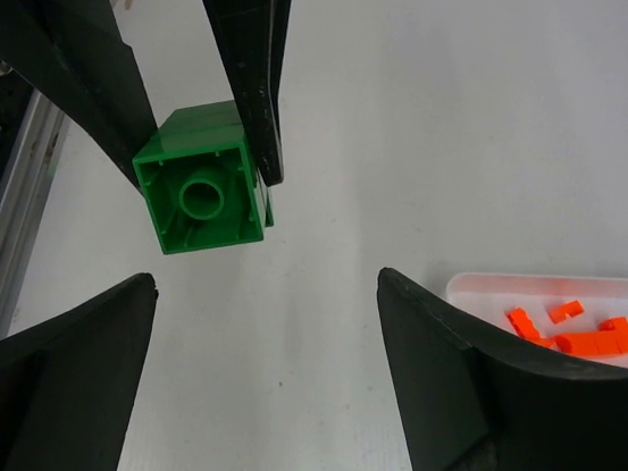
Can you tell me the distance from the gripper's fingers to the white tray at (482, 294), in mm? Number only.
242
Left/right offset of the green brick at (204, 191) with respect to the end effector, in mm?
19 to the left
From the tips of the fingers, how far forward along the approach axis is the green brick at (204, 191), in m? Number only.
0.018
